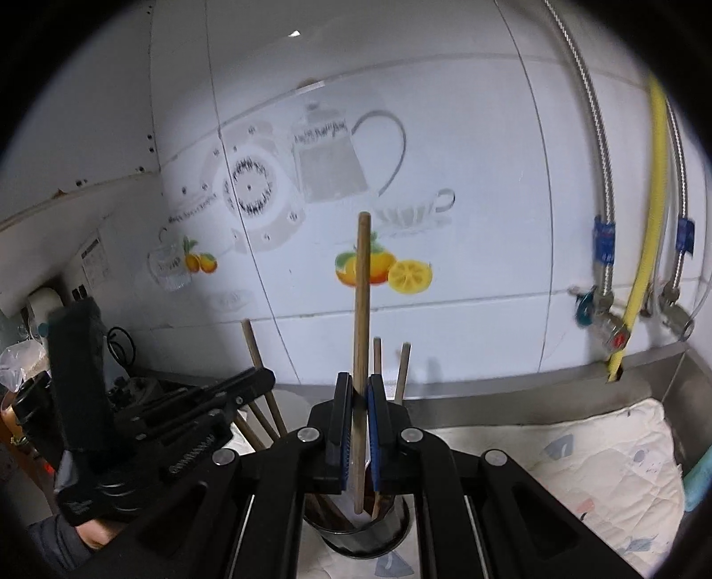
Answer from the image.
> In this picture, how far from the camera is the spot at (341, 364)?
35.1 cm.
> In this picture, how far from the camera is the spot at (192, 368)?
45.1 cm.
> In this picture, how far from the camera is the spot at (169, 431)?
10.8 cm.
> In this picture, how far from the camera is the spot at (435, 197)?
23.2 cm.
